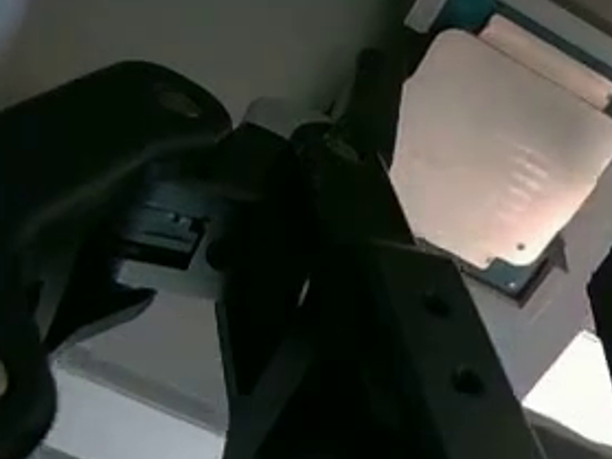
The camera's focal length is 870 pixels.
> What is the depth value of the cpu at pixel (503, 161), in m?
It's 0.167 m away.
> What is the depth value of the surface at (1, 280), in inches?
Approximately 3.0 in.
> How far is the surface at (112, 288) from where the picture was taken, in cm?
10.5 cm.
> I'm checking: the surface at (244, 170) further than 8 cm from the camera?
Yes.
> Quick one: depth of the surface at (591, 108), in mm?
159 mm.
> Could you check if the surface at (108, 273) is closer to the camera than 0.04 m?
No.
